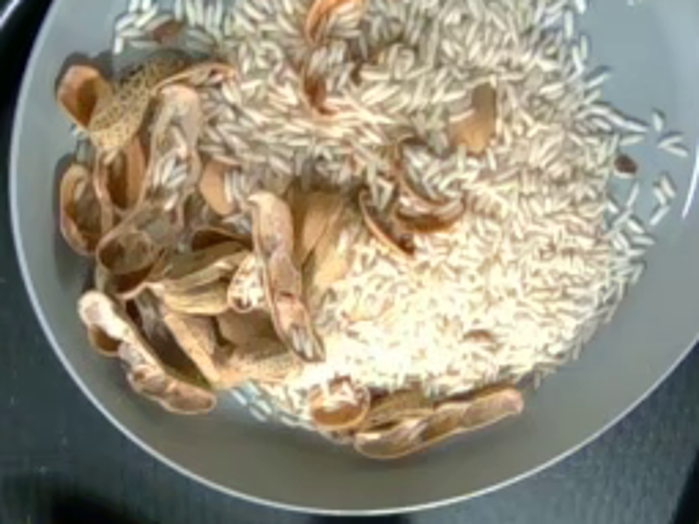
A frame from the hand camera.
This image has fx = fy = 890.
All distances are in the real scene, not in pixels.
How far are point x=275, y=486 and point x=697, y=379 from each other? -> 0.134 m
What's the distance between point x=505, y=23 and point x=563, y=314? -> 0.083 m
Now find how far point x=157, y=198 is from point x=585, y=429. -> 0.136 m
